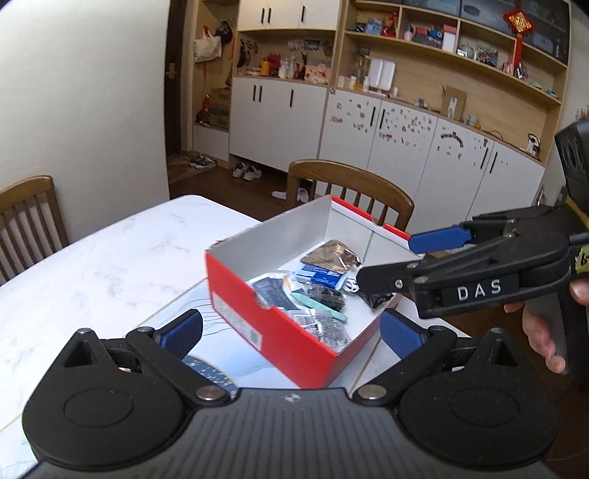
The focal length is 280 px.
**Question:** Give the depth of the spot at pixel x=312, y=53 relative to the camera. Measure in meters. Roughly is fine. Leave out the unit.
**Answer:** 2.01

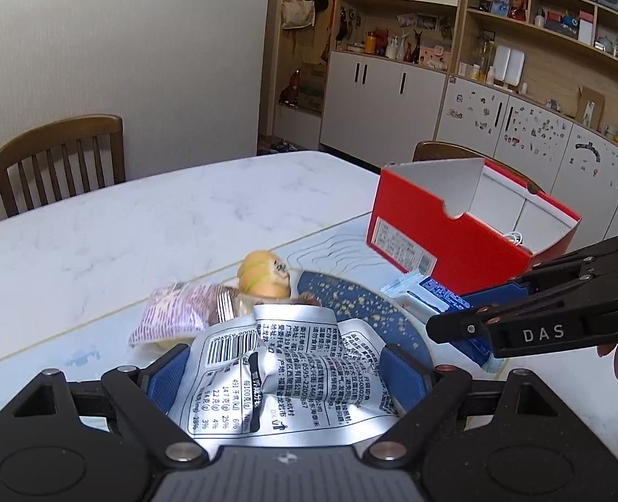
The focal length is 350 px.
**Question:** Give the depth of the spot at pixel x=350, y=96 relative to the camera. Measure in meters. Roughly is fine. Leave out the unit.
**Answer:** 2.44

